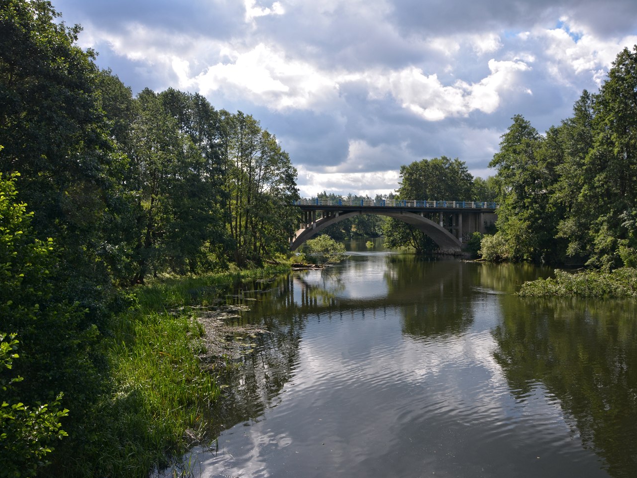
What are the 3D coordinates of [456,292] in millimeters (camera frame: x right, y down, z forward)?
(8076, 3155, 25870)

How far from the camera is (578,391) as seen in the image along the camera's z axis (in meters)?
9.92

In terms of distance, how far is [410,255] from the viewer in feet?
200

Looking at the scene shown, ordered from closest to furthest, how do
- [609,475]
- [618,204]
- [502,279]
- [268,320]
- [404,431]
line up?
[609,475] < [404,431] < [268,320] < [618,204] < [502,279]

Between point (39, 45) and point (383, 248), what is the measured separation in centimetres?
7055

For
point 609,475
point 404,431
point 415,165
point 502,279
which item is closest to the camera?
point 609,475

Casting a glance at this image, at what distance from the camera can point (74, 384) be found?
633cm

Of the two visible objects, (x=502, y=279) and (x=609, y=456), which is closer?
(x=609, y=456)

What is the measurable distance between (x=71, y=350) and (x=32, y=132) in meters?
6.37

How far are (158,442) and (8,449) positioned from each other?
126 inches

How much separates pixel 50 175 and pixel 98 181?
1094 millimetres

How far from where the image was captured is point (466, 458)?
7313 mm

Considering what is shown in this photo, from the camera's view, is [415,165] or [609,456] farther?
[415,165]

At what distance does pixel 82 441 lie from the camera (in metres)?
6.54

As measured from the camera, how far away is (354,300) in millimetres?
23724

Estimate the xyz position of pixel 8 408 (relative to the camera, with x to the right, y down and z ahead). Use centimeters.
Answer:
(-357, 196, 527)

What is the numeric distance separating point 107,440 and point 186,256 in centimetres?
1957

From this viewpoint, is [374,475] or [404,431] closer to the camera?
[374,475]

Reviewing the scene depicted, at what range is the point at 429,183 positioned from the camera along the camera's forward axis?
67.2 metres

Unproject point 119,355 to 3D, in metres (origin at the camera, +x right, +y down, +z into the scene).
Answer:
(-4.93, 2.88, 11.20)

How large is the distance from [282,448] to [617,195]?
28.8 m

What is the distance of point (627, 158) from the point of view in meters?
25.6

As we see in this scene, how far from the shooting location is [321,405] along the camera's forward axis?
9.49 meters
